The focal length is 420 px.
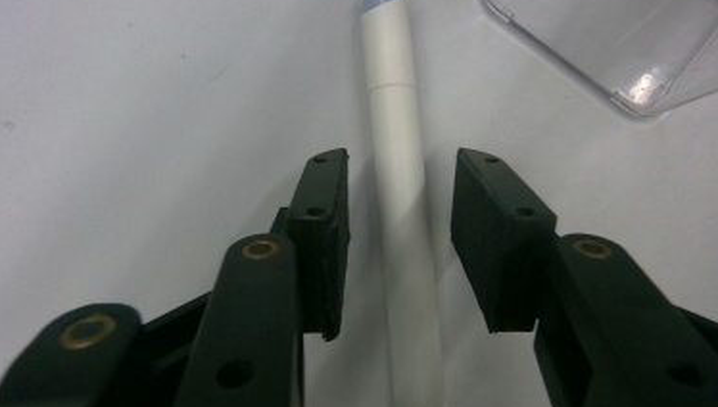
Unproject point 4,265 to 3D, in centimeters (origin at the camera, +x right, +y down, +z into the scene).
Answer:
(-9.9, 1.7, 11.8)

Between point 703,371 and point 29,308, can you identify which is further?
point 29,308

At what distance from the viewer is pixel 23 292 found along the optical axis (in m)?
0.117

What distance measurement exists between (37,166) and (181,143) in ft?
0.138

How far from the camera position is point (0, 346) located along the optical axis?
117mm

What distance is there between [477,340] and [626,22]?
0.097 m

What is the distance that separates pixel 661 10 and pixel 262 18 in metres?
0.112

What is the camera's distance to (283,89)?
0.382ft

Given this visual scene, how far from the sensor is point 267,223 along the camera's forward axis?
11.4 cm

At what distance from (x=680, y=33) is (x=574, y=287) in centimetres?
9.6

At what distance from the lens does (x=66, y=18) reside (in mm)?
121

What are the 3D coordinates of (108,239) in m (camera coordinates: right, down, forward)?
(-0.069, 0.010, 0.117)

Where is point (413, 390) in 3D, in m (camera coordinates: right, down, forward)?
(0.012, 0.042, 0.092)

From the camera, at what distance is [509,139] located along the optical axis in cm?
11.2

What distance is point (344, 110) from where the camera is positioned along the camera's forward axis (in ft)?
0.378

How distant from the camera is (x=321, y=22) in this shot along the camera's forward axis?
11.7 centimetres

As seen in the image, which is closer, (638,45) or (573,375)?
(573,375)

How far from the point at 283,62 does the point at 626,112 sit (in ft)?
0.315

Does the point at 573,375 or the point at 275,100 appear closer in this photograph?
the point at 573,375

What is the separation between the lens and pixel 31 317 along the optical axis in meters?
0.117

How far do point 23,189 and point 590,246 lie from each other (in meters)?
0.144
